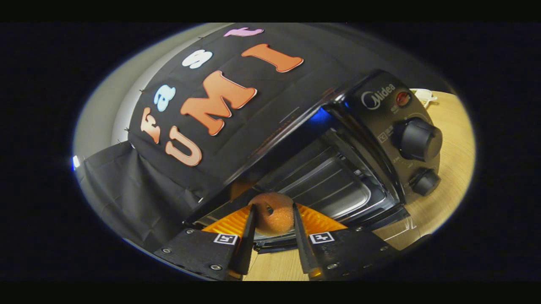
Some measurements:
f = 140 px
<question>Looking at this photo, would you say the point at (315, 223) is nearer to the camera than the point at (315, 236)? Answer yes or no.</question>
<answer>no</answer>
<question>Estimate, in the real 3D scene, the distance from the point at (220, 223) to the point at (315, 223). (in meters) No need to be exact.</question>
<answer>roughly 0.08 m</answer>
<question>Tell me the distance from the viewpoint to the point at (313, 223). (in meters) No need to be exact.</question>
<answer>roughly 0.10 m</answer>
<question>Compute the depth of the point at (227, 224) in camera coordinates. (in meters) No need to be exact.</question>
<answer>roughly 0.10 m</answer>
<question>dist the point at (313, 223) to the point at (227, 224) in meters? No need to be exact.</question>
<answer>roughly 0.07 m</answer>
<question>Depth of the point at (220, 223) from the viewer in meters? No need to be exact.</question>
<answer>roughly 0.10 m</answer>
